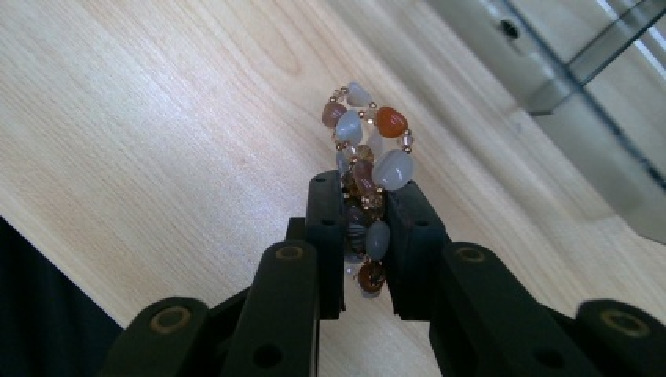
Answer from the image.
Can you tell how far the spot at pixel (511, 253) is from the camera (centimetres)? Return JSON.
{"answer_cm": 13.9}
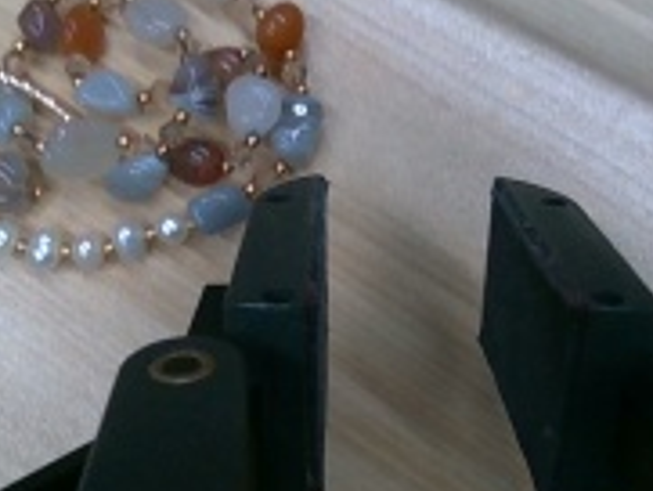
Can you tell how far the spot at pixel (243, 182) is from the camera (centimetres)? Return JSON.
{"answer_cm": 12.4}
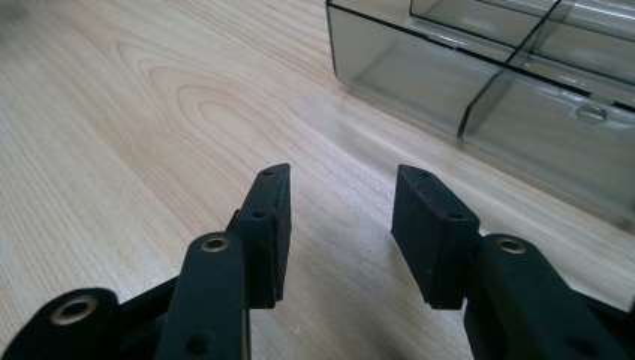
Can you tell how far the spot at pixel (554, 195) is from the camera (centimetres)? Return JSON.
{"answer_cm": 11.5}
